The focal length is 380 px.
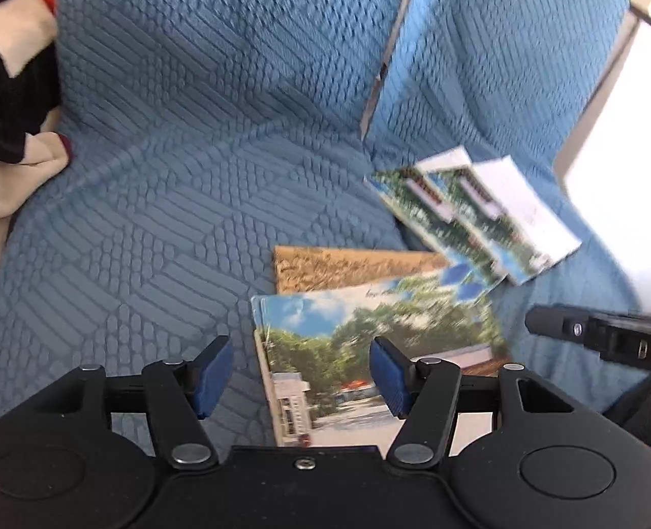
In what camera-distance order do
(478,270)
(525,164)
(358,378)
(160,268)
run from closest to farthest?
(358,378) → (160,268) → (478,270) → (525,164)

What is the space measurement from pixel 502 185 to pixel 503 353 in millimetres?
308

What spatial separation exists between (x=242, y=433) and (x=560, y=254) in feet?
1.383

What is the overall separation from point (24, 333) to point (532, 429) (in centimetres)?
29.0

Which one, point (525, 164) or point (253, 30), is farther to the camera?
point (525, 164)

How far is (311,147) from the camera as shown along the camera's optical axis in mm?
409

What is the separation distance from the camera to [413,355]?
23.4cm

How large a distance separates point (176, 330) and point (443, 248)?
0.254 metres

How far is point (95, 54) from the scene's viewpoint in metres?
0.293

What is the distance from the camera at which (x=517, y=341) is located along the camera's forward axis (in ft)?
1.054

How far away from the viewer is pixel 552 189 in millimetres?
530

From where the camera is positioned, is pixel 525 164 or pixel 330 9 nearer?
pixel 330 9

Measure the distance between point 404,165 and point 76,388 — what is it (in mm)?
432

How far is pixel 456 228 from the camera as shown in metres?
0.390

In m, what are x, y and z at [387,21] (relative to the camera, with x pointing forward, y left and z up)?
(0.333, -0.068, 0.251)

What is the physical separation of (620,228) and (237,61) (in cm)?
65.9

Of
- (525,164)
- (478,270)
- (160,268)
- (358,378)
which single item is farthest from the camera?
(525,164)

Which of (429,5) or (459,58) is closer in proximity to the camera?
(429,5)

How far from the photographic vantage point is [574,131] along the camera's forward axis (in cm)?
58.4

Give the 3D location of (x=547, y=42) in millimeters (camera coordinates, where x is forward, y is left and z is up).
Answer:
(369, -295, 283)

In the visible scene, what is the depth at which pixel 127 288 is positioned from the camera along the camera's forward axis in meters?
0.253

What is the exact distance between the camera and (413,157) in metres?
0.461

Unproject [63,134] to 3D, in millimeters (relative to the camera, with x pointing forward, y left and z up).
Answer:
(322, 282, 139)
